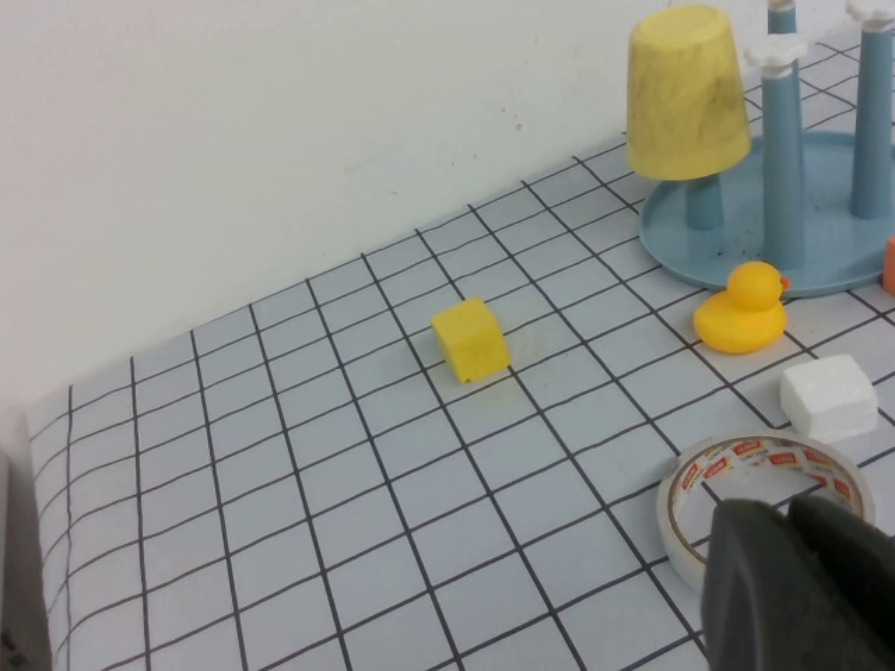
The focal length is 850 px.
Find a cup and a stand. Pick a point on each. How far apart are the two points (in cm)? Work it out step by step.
Cup: at (684, 91), depth ≈ 50.9 cm
Stand: at (783, 238), depth ≈ 52.0 cm
Gap in the image plane ≈ 10.7 cm
Depth gap = 52.0 - 50.9 = 1.1 cm
Straight-line distance = sqrt(gap in the image plane^2 + depth gap^2) = sqrt(10.7^2 + 1.1^2) = 10.8 cm
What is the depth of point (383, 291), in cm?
64.1
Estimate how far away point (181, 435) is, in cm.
57.0
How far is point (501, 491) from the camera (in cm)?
45.7
